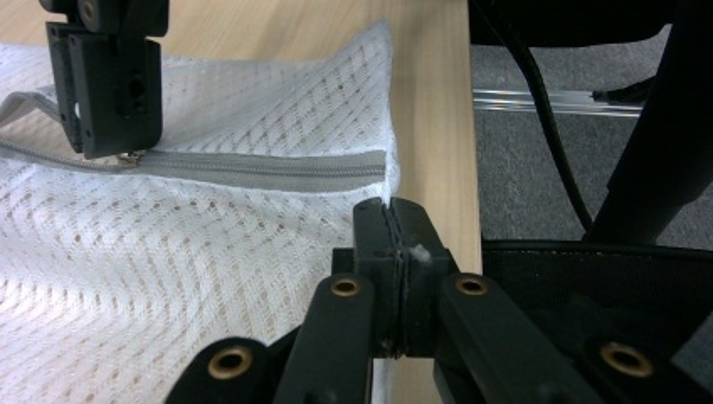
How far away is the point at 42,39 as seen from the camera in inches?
8.73

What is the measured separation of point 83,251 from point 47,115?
8.9 cm

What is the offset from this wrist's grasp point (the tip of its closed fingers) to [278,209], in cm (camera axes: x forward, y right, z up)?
(2.4, -3.9, 0.5)

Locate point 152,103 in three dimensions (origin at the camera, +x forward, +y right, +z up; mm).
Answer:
(132, -74, 36)

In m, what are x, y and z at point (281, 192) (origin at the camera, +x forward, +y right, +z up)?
(0.141, -0.029, 0.004)

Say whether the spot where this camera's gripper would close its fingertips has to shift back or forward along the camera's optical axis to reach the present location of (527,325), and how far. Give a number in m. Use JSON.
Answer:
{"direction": "back", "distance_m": 0.055}

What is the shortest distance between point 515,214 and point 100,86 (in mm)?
1008

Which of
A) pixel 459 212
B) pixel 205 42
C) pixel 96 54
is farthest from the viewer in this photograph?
pixel 205 42

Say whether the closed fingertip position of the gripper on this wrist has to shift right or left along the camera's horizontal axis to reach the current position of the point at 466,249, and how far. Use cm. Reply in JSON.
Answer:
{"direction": "right", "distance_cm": 3.0}

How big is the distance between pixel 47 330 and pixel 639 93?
1.670 m

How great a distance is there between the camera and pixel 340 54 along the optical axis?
181 millimetres

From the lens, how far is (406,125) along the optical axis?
0.555 ft

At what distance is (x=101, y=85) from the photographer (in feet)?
0.374

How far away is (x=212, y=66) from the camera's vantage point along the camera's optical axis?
19.1cm

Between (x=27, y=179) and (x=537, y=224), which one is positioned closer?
(x=27, y=179)

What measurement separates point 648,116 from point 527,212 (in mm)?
798

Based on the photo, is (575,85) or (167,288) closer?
(167,288)

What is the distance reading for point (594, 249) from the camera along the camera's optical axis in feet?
0.846

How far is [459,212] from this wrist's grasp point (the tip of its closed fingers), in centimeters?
4.1

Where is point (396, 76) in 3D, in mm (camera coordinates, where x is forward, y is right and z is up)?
(188, 20, 65)

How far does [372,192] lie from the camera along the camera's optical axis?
12.9cm

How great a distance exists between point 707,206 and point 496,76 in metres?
0.713

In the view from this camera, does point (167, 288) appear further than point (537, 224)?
No

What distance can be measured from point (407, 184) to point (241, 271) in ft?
0.238

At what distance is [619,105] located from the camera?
128.6 centimetres

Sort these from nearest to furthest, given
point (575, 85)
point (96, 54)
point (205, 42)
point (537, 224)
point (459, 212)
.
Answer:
point (96, 54) → point (459, 212) → point (205, 42) → point (537, 224) → point (575, 85)

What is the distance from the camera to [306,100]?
166 mm
